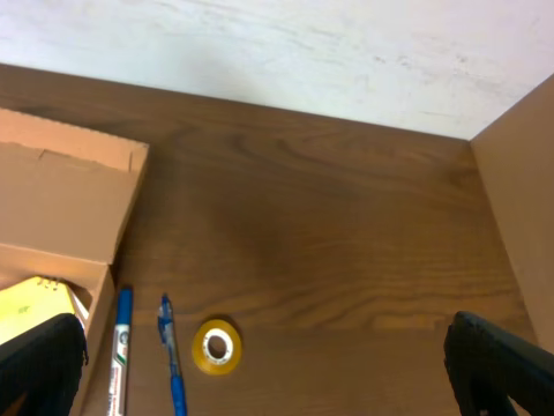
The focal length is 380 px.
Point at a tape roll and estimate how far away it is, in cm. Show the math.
Position in the image: (217, 365)
Endpoints: (216, 319), (216, 374)
Apparent size = 374 - 319 = 55 px
Physical size ~ 5.9 cm
Depth = focal length * physical size / apparent size = 380 * 5.9 / 55 = 40.8 cm
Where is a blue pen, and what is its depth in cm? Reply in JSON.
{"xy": [164, 312], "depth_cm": 42.8}
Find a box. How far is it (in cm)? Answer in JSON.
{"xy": [17, 183], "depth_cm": 37.5}
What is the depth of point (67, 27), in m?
0.481
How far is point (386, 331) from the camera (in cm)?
49.5
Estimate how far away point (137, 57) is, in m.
0.526
